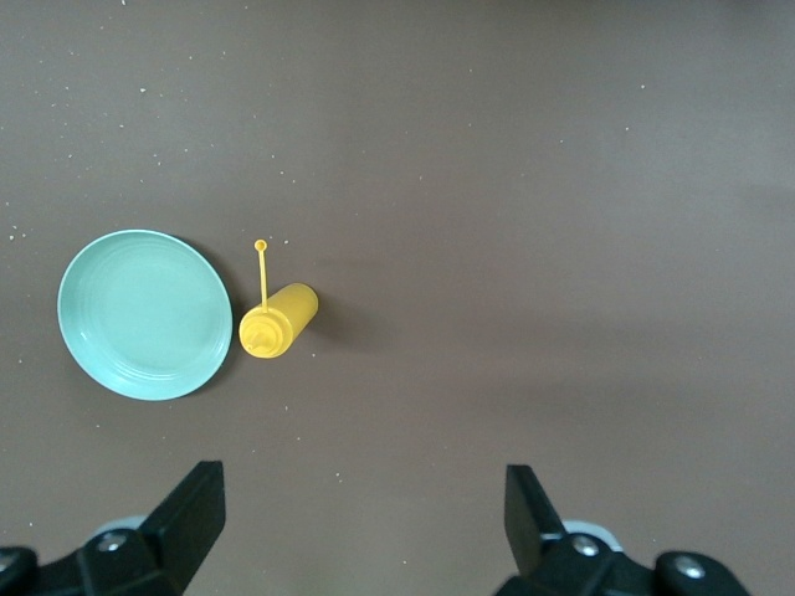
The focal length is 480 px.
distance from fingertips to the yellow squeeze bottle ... 27.4 centimetres.
